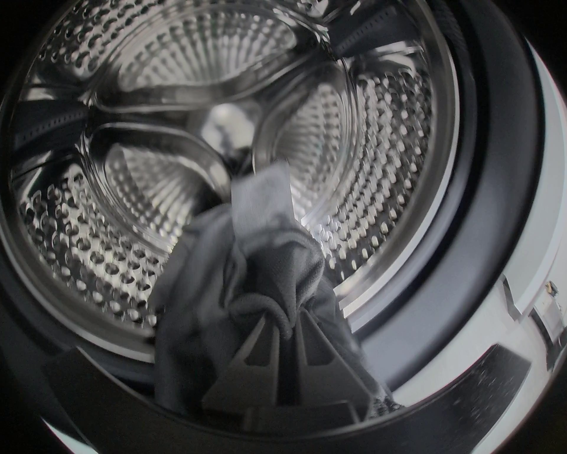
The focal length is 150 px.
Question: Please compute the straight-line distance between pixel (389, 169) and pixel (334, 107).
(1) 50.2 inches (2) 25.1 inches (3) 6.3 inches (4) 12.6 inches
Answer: (3)

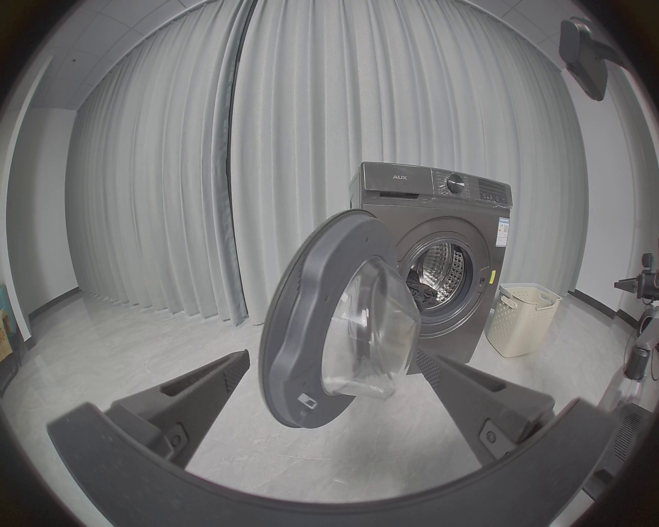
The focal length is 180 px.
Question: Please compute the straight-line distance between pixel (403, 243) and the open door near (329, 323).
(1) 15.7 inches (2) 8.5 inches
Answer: (1)

